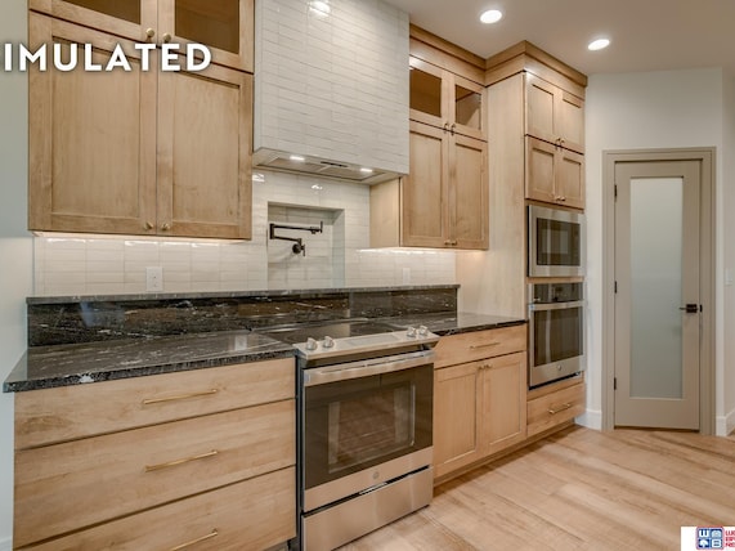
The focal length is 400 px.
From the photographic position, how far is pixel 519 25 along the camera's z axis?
8.48ft

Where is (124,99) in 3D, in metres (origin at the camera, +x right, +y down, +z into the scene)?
(-1.02, -0.74, 1.68)

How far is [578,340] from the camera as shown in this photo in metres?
3.22

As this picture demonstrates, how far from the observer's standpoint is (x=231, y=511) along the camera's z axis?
5.10ft

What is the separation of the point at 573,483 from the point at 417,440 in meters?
1.06

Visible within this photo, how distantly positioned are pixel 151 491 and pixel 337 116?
6.23ft

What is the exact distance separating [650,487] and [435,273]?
6.03ft

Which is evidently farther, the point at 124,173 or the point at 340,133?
the point at 340,133

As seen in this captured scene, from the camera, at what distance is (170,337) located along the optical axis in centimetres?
194

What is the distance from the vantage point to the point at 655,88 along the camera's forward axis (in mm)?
3211

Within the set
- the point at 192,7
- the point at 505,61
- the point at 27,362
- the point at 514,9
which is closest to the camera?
the point at 27,362

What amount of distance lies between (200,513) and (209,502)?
43mm

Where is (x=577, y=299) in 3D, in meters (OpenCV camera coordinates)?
(1.65, 0.19, 3.22)

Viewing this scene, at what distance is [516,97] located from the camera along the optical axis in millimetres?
2846

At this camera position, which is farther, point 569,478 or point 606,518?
point 569,478

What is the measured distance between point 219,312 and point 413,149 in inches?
61.1

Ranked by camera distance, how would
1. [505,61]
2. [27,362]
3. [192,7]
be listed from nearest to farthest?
[27,362], [192,7], [505,61]

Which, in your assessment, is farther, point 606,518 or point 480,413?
point 480,413

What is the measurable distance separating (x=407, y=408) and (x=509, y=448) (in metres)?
1.14

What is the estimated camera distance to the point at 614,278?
3.25 metres

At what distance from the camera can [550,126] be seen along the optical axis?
3014 mm

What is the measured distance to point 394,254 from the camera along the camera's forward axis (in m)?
2.95

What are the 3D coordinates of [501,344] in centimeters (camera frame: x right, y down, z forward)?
(86, 44, 260)
